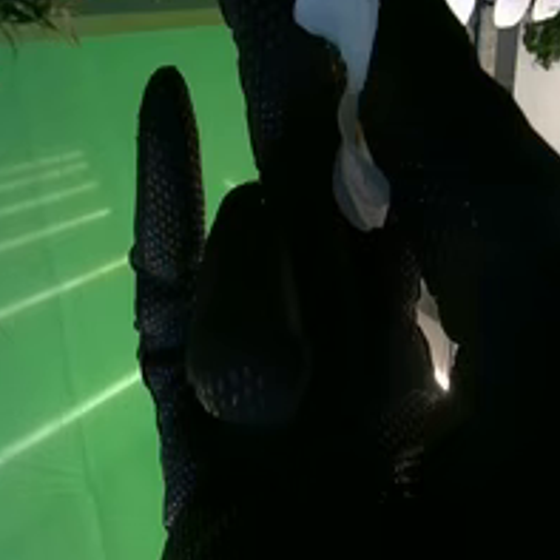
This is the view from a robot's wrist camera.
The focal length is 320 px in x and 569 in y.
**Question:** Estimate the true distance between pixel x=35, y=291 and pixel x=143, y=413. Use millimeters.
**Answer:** About 290 mm apart.

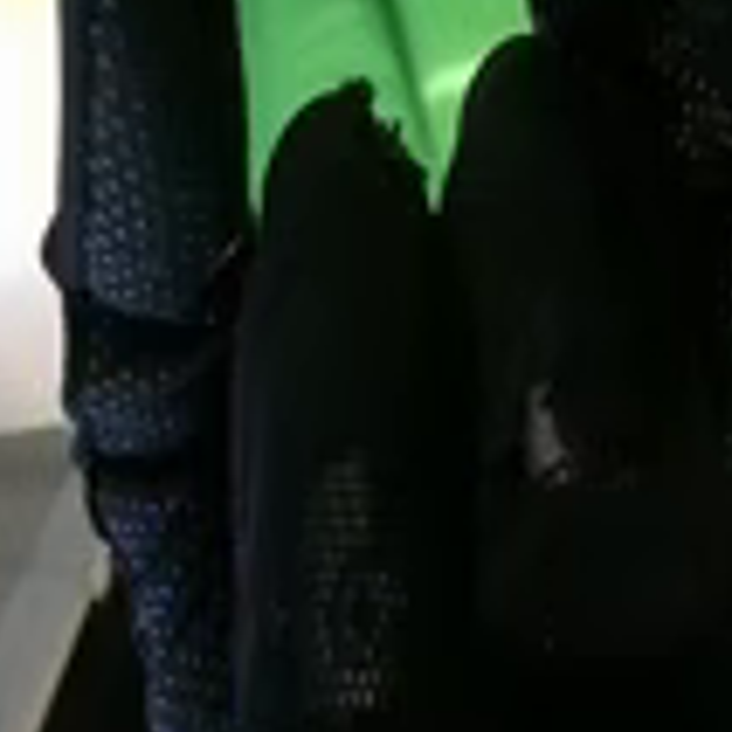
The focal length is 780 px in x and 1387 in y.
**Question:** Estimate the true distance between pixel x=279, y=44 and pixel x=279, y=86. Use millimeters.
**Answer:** About 30 mm apart.

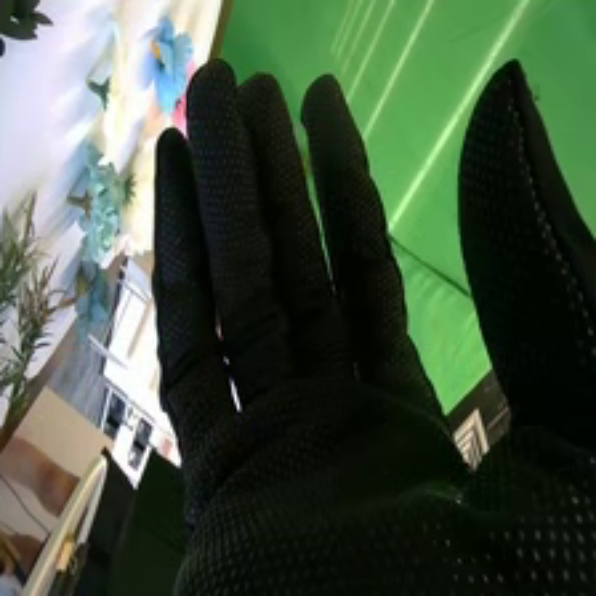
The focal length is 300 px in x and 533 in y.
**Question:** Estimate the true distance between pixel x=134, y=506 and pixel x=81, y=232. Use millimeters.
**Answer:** About 612 mm apart.

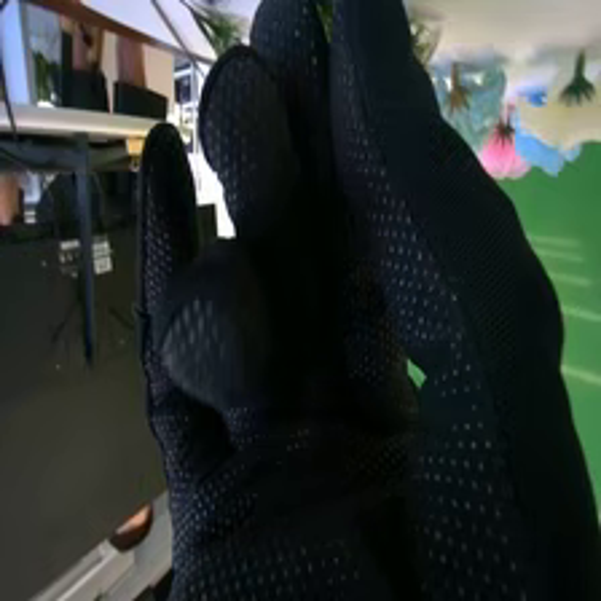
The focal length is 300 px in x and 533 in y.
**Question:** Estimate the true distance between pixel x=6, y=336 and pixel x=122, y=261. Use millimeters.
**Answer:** About 187 mm apart.

